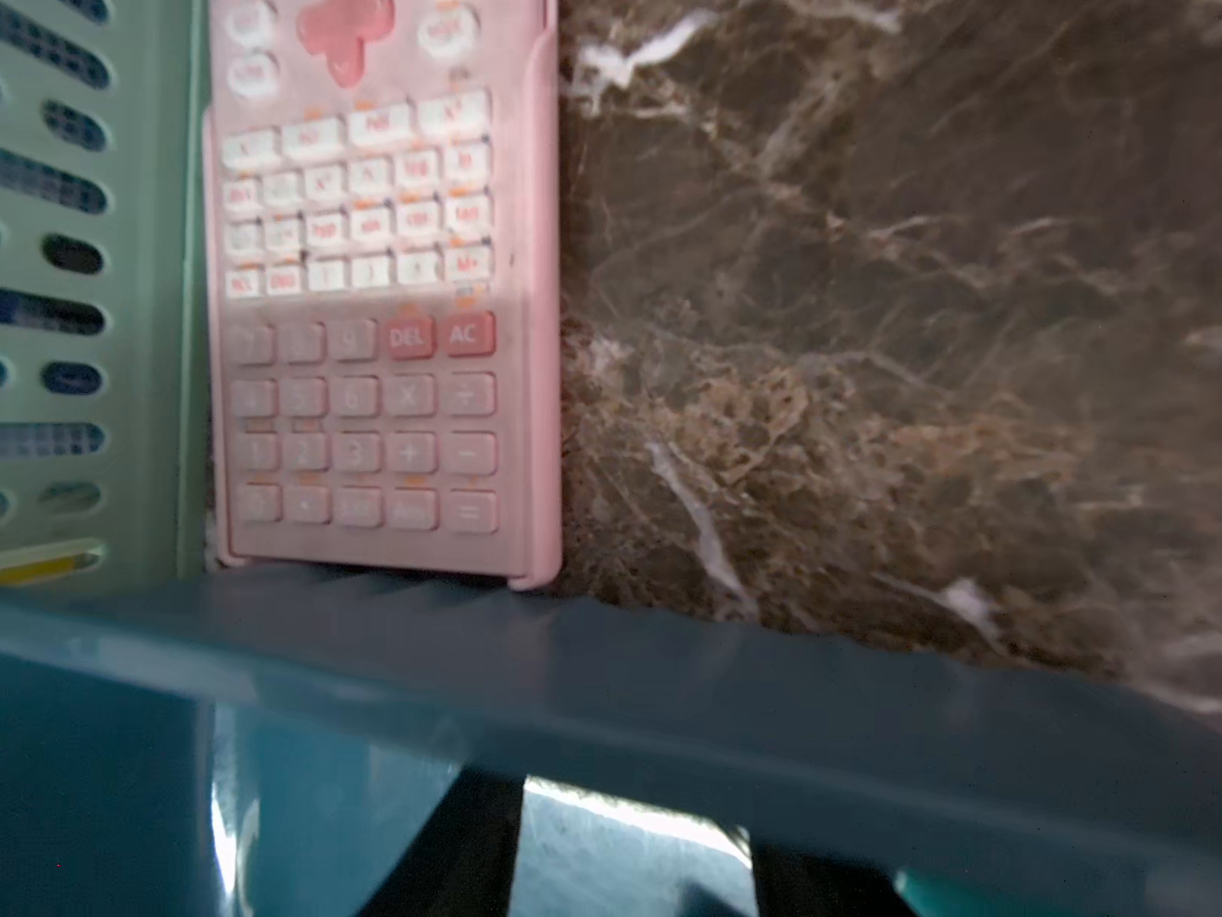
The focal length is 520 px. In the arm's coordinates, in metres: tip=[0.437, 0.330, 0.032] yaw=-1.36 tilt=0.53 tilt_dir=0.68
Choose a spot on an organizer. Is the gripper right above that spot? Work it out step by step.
Organizer: at (53, 358)
Where the gripper would land: (645, 716)
Error right in the image ≈ -0.121 m
Error up in the image ≈ 0.071 m
Image right, in the arm's axes = (cos(yaw), sin(yaw)) = (cos(-1.36), sin(-1.36)) = (0.209, -0.978)
Image up, in the arm's axes = (-sin(yaw), cos(yaw)) = (0.978, 0.209)
Move = error right × image right + error up × image up = -0.121 × (0.209, -0.978) + 0.071 × (0.978, 0.209) = (0.044, 0.133) m
Goal = tip + move = (0.437, 0.330) + (0.044, 0.133) = (0.481, 0.463) m
Length of the move = √(0.044² + 0.133²) = 0.140 m
Lined up (within 0.02 m)? 0.140 ≥ 0.02, so no
